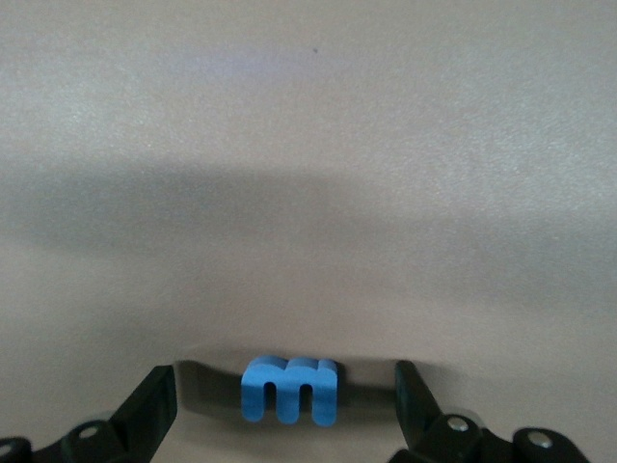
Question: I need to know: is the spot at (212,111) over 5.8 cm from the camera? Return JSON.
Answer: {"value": true}

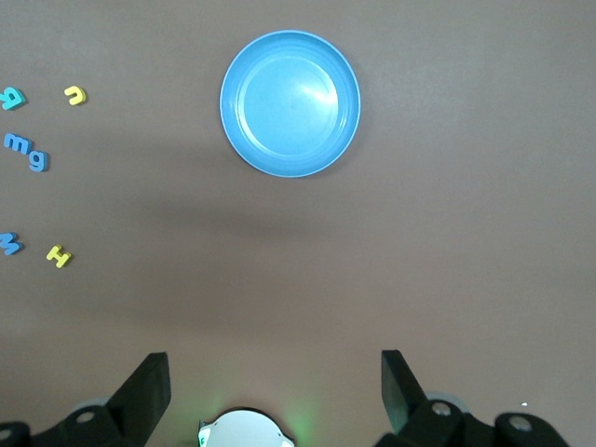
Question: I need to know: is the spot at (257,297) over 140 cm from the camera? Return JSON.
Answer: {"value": false}

